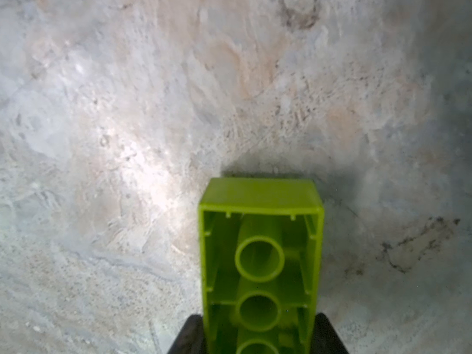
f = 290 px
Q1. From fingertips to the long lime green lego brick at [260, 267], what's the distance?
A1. 2.7 cm

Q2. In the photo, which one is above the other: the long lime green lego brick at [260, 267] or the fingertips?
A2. the long lime green lego brick at [260, 267]

